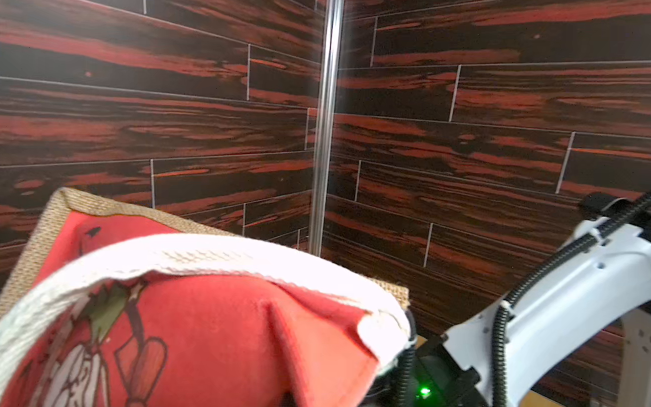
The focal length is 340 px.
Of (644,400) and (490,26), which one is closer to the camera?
(644,400)

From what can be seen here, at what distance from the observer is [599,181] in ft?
2.120

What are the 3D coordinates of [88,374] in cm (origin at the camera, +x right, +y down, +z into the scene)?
(-7.8, 5.3, 10.3)

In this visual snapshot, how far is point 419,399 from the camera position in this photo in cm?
26.7

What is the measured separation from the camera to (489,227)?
760 mm

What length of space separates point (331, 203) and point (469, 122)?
41.8 centimetres

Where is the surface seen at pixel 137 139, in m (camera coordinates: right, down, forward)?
(-0.335, -0.106, 0.579)

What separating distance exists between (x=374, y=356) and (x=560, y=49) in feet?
2.502

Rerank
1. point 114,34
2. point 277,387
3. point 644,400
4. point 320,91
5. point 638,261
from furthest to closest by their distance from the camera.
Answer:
point 320,91 > point 114,34 > point 644,400 > point 638,261 > point 277,387

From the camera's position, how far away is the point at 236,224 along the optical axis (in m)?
0.807

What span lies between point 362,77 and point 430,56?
0.579ft

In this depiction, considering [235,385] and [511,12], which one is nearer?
[235,385]

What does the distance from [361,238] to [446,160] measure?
0.304 m

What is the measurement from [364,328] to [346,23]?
946 millimetres

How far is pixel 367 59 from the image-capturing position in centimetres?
88.8

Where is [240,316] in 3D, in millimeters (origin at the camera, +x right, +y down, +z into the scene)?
(-24, 30, 93)

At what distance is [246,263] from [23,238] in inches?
22.28

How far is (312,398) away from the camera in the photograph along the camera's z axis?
75 millimetres

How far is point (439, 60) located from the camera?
786mm

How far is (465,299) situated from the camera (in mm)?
807

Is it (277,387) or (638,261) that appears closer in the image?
(277,387)

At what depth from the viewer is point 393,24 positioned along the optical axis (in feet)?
2.751

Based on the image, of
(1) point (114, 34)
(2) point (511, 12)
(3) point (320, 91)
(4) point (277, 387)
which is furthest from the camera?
(3) point (320, 91)
